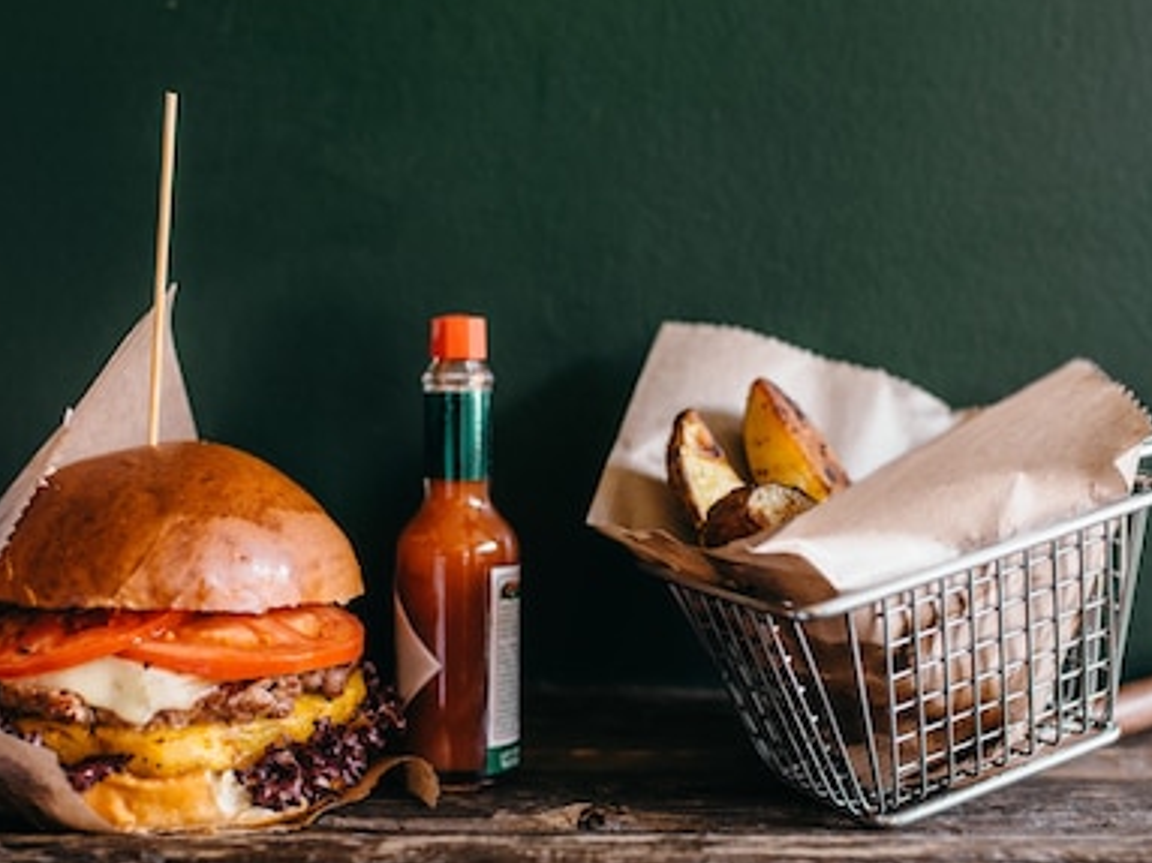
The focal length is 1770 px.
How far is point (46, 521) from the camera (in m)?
0.496
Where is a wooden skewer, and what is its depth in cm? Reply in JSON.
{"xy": [160, 260], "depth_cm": 52.9}
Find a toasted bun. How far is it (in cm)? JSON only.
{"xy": [175, 536], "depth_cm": 48.2}
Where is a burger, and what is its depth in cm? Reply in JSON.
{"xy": [184, 641], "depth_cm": 47.8}
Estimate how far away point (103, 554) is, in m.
0.479
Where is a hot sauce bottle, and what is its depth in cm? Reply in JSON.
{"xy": [461, 572], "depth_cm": 52.0}
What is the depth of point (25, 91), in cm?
60.7
